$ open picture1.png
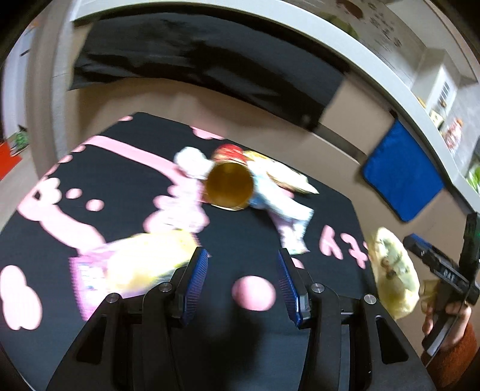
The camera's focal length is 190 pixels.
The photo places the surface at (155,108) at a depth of 37 centimetres.
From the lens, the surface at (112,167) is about 22 centimetres away.
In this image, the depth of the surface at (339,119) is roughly 33 centimetres.
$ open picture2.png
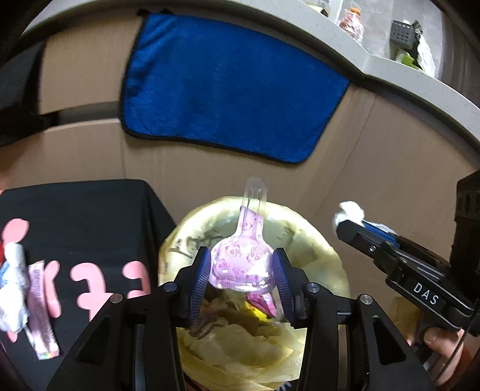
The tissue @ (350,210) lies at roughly 15 centimetres from the camera.
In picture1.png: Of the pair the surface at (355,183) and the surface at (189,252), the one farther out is the surface at (355,183).
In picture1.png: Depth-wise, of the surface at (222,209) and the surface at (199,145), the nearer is the surface at (222,209).
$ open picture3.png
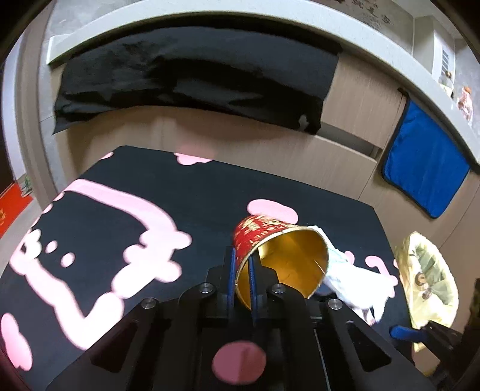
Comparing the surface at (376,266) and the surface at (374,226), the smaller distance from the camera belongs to the surface at (376,266).
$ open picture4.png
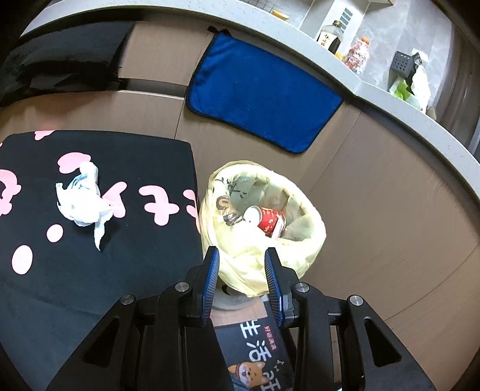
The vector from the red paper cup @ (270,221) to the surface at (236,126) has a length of 23 centimetres.
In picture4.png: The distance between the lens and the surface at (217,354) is 14 centimetres.
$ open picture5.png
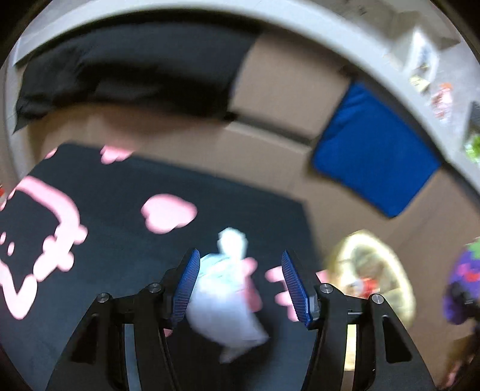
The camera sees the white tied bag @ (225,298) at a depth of 17 centimetres.
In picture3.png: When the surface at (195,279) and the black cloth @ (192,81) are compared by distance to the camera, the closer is the surface at (195,279).
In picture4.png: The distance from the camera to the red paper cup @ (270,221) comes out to 39 centimetres.
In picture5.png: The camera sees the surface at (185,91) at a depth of 22 centimetres.
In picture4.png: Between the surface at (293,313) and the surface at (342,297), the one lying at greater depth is the surface at (342,297).
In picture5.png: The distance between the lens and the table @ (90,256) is 16 centimetres.
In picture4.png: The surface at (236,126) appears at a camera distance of 41 centimetres.
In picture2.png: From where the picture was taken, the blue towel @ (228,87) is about 23 centimetres away.
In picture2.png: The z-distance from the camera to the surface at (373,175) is 29 centimetres.
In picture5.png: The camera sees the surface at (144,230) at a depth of 21 centimetres.
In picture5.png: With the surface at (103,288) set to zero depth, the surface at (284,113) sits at 13 centimetres.
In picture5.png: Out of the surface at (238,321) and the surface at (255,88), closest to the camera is the surface at (238,321).
